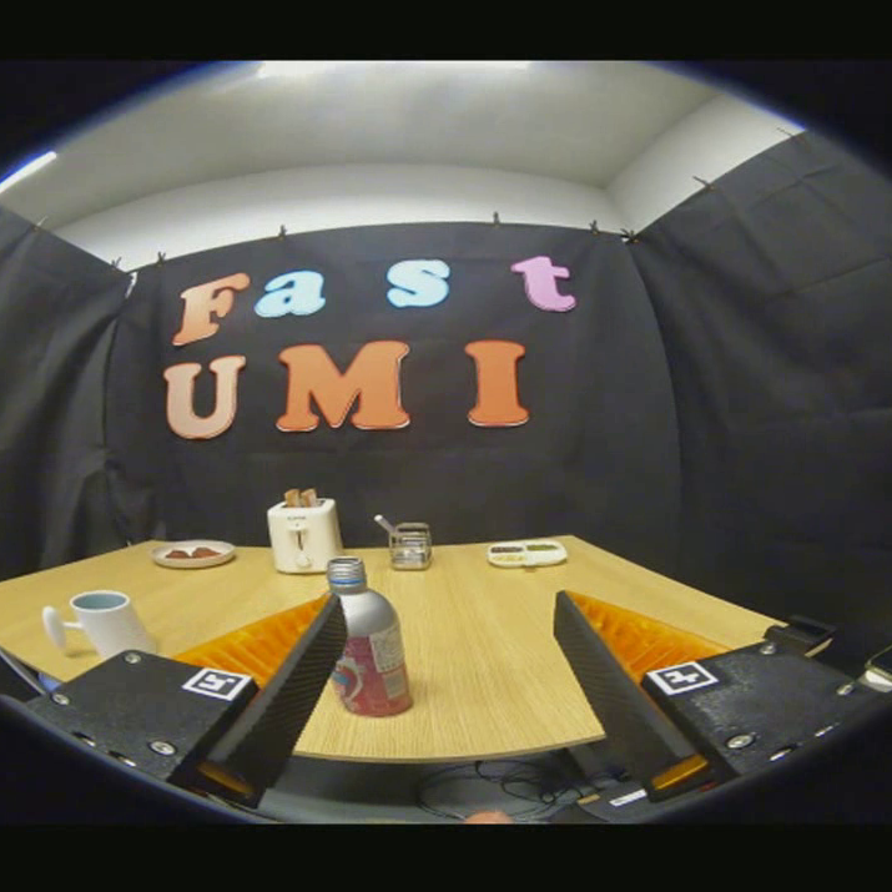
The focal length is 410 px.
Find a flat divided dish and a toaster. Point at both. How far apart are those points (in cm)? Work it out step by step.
Flat divided dish: at (527, 554), depth ≈ 80.0 cm
Toaster: at (305, 532), depth ≈ 75.2 cm
Gap across the image ≈ 44.4 cm
Depth gap = 80.0 − 75.2 = 4.8 cm
Total distance = √(gap across the image² + depth gap²) = √(44.4² + 4.8²) = 44.7 cm
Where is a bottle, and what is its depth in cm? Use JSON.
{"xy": [368, 643], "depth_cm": 25.5}
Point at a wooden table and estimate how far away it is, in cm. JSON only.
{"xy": [488, 693], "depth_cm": 32.1}
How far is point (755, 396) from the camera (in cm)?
71.4
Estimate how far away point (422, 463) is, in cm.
101.2
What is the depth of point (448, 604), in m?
0.582
